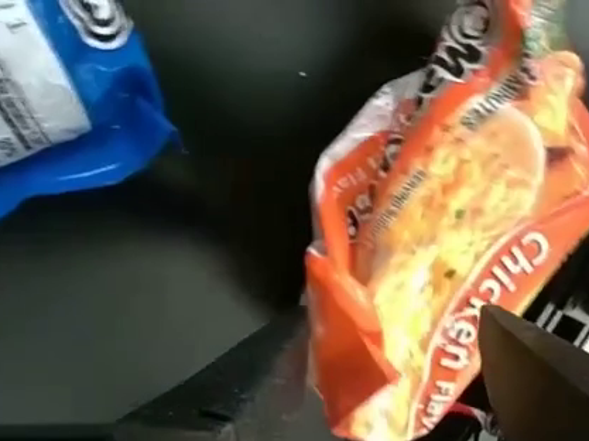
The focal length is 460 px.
Q1. How far left or right of the fingertips is the orange Maruchan packet at column 466, row 183?
A1. 15 mm right

Q2. From the tips of the fingers, how far forward along the approach axis is the orange Maruchan packet at column 466, row 183?
A2. 16 mm

Q3. Looking through the gripper camera, what's the vertical distance between the gripper's aim line and the orange Maruchan packet at column 466, row 183?
1. 32 mm down 2. 32 mm up
A3. 2

